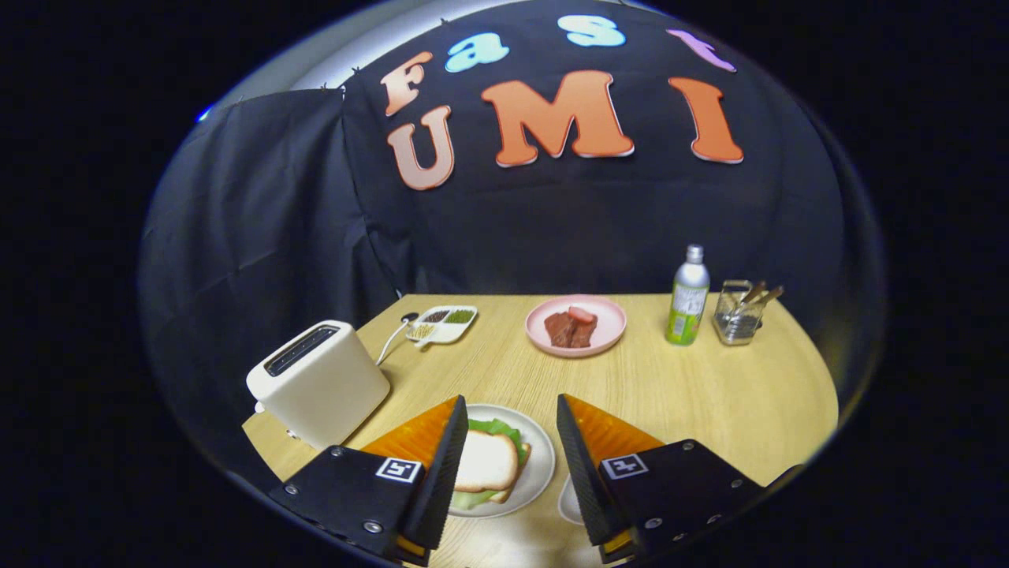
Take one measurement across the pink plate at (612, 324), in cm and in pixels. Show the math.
Actual size: about 20.5 cm
Edges: (525, 326), (625, 326)
Size in the image = 625 - 525 = 100 px
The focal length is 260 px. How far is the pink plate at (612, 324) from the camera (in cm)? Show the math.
Distance from the camera = focal length * actual size / size in the image = 260 * 20.5 / 100 = 53.3 cm
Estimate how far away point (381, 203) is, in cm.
92.1
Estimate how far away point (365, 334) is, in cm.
64.6
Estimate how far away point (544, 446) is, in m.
0.254
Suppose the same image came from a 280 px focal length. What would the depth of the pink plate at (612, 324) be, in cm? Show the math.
Distance from the camera = focal length * actual size / size in the image = 280 * 20.5 / 100 = 57.4 cm
